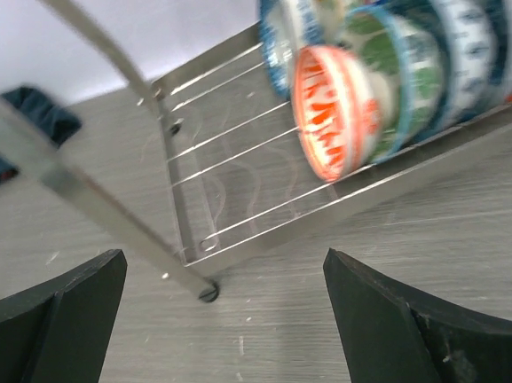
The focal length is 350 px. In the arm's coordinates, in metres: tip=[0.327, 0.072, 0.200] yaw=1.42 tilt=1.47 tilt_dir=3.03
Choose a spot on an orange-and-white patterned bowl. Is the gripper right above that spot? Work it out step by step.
Orange-and-white patterned bowl: pixel (350, 102)
Going straight down, the gripper lands at: (311, 350)
Offset right in the picture ≈ 0.072 m
Offset up in the picture ≈ 0.134 m
Picture right, in the arm's axes = (cos(yaw), sin(yaw)) = (cos(1.42), sin(1.42)) = (0.150, 0.989)
Picture up, in the arm's axes = (-sin(yaw), cos(yaw)) = (-0.989, 0.150)
Move = offset right * picture right + offset up * picture up = 0.072 * (0.150, 0.989) + 0.134 * (-0.989, 0.150) = (-0.122, 0.091) m
Goal = tip + move = (0.327, 0.072) + (-0.122, 0.091) = (0.205, 0.163) m
Length of the move = sqrt((-0.122)^2 + 0.091^2) = 0.152 m
Lined up (within 0.02 m)? 0.152 >= 0.02, so no
